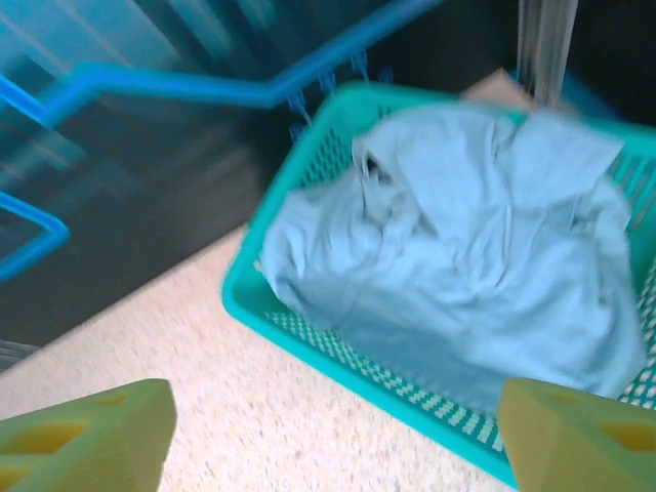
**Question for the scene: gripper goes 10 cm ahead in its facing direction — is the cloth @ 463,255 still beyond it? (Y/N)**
Y

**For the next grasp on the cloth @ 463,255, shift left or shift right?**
Right, I think.

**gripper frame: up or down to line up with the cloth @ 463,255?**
Go down.

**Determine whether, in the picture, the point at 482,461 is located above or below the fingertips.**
The point at 482,461 appears below the fingertips in the picture.

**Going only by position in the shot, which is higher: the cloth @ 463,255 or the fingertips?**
The cloth @ 463,255 is higher in the shot.

